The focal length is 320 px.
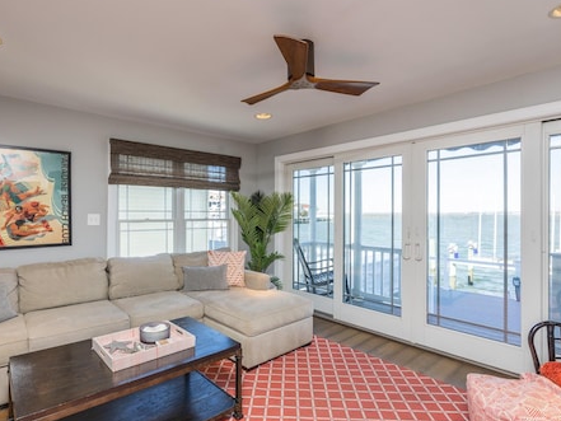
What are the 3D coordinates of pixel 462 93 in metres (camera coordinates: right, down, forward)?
(1.59, -1.05, 3.13)

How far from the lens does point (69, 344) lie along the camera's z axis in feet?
6.84

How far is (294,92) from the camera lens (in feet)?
9.74

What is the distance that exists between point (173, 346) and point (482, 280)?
2781 millimetres

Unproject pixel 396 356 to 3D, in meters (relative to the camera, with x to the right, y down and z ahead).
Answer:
(1.06, 1.38, 3.22)

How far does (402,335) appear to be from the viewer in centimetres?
358

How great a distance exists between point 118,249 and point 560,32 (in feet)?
13.5

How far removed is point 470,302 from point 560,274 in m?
0.71

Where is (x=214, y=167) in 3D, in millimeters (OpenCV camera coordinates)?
(-954, -609, 4471)

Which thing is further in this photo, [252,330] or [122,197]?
[122,197]

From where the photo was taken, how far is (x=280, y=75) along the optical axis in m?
2.63

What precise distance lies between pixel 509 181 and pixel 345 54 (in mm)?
1841

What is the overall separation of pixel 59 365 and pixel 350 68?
2.78 meters

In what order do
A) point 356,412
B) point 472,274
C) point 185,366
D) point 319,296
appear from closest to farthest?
1. point 185,366
2. point 356,412
3. point 472,274
4. point 319,296

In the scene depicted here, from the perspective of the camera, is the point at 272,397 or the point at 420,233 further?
the point at 420,233

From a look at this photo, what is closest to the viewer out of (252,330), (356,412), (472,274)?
(356,412)

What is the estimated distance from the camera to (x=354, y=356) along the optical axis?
10.3ft

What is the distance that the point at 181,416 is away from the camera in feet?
6.28

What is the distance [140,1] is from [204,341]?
2078mm

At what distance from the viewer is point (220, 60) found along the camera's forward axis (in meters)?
2.30

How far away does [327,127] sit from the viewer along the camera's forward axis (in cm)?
418

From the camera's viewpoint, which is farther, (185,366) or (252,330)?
(252,330)

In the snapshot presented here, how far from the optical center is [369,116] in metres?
3.77
